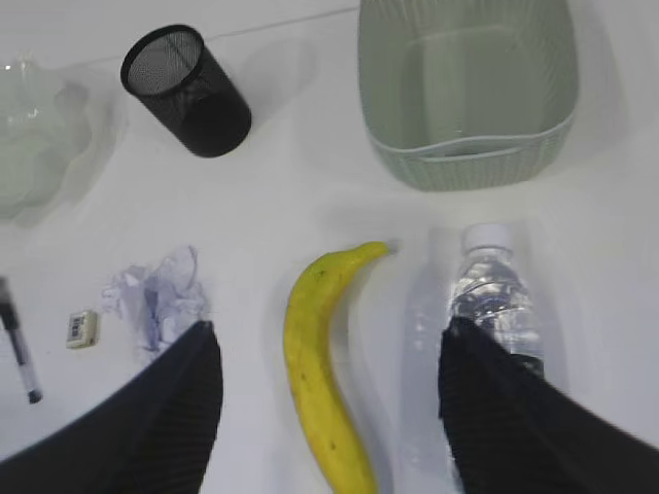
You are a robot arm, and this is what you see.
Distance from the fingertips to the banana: 25 cm.
